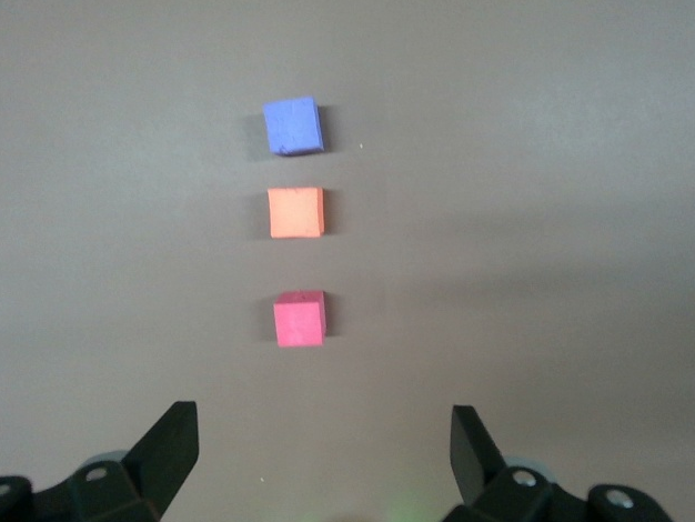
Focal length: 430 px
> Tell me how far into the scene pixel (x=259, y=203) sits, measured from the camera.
Pixel (x=259, y=203) sits about 59.4 centimeters away.
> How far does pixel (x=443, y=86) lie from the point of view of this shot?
Looks like 55.9 centimeters.
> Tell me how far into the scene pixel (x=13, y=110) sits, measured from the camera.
57.9 centimeters from the camera.
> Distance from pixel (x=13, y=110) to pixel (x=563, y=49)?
72.6 centimeters
